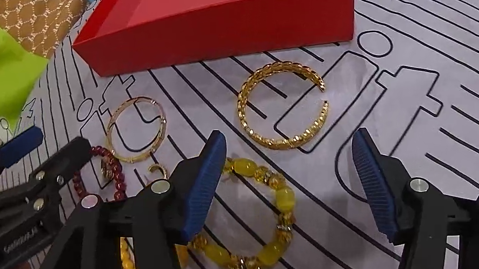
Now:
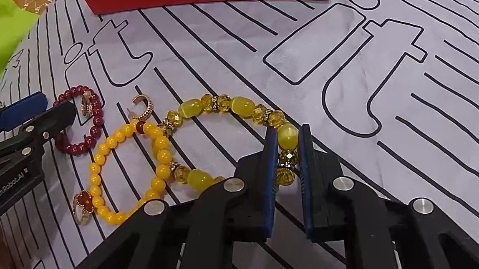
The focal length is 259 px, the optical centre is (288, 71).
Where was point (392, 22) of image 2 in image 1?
[406, 70]
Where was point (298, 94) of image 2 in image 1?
[311, 162]
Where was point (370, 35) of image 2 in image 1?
[383, 89]
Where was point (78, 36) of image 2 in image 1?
[88, 90]
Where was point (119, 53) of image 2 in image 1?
[130, 114]
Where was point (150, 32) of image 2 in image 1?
[159, 91]
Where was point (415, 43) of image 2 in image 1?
[430, 94]
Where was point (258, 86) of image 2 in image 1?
[269, 155]
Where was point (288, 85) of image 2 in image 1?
[301, 154]
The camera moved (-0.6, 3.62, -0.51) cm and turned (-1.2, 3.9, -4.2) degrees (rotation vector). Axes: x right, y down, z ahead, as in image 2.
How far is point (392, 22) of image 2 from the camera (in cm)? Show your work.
Match in image 1: (406, 70)
Lens distortion: too large to triangulate
Depth ≈ 17.1 cm
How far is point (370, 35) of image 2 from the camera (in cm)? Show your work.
Match in image 1: (383, 89)
Lens distortion: small
Without the rotation = (383, 89) rotated by (1.2, -3.9, 4.2) degrees = (362, 89)
Parallax in y = 89 - 35 = 54 px
Pixels from centre = 89 - 71 = 18 px
Depth = (focal length * move down - pixels from centre * move ahead) / parallax = (259 * 3.62 - 18 * (-0.51)) / 54 = (937.58 - (-9.18)) / 54 = 946.76 / 54 = 17.5 cm
